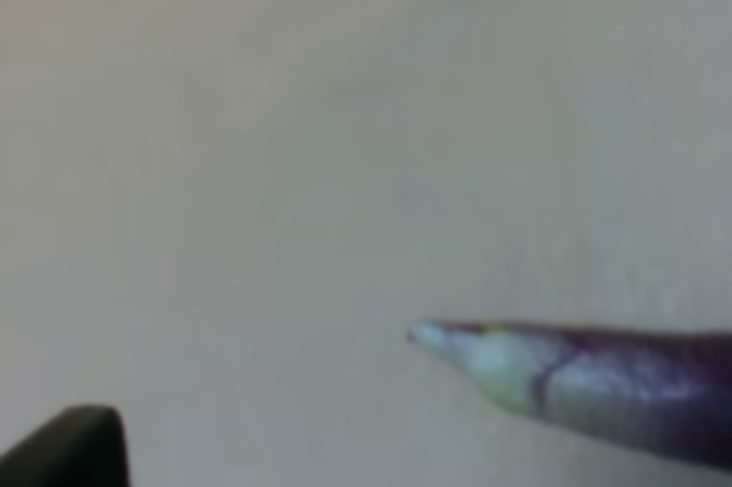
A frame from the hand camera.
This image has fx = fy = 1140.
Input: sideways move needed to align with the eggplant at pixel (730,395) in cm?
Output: right by 5.8
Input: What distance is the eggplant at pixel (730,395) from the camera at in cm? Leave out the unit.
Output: 27.5
